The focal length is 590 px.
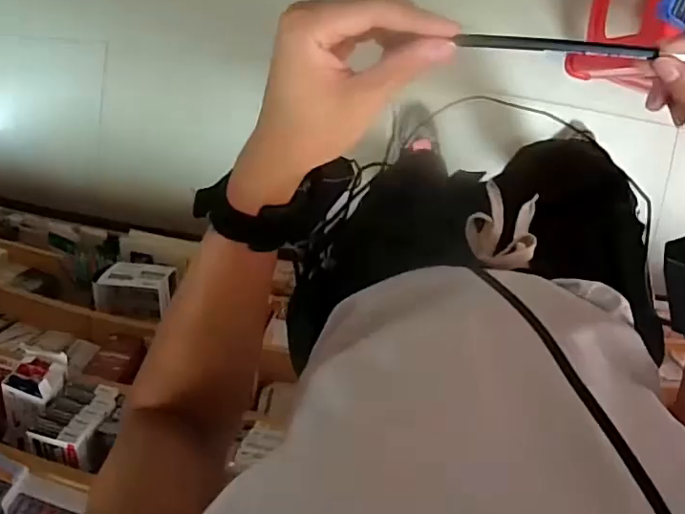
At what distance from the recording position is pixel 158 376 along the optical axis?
403mm

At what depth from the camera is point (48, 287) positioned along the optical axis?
1.247 m

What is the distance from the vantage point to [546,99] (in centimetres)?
138.6

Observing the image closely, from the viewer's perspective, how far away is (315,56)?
30.6cm

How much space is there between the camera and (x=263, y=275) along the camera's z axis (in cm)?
39.7

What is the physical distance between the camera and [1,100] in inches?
61.31

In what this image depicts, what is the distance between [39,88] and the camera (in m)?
1.490

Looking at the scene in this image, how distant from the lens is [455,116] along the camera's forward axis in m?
1.370

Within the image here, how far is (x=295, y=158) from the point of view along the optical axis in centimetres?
34.2
